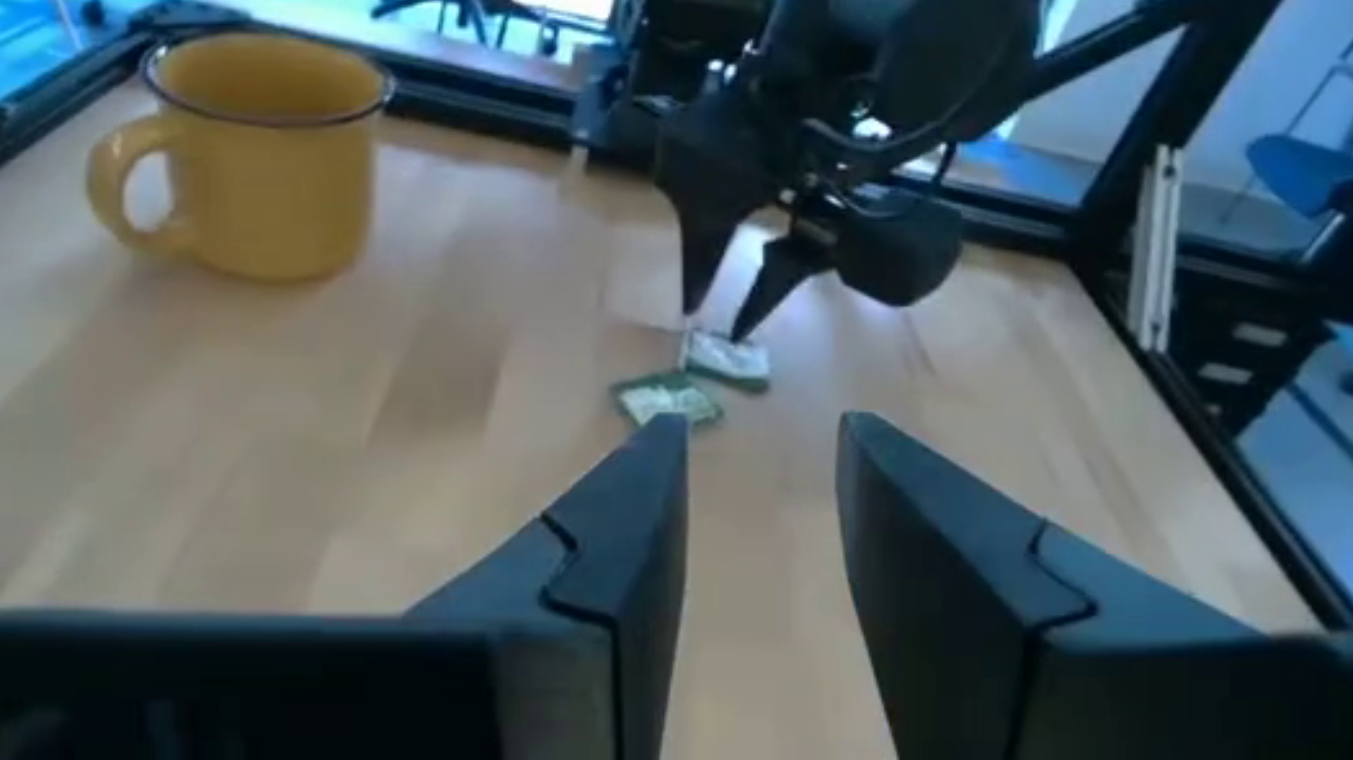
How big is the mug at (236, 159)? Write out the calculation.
Real size ≈ 12.7 cm
Opposite edges: (210, 266), (268, 33)
Size in pixels = √((268 − 210)² + (266 − 33)²) = 240 px
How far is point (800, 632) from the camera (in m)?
0.336
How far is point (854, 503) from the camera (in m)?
0.094
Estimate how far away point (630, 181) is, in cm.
61.7
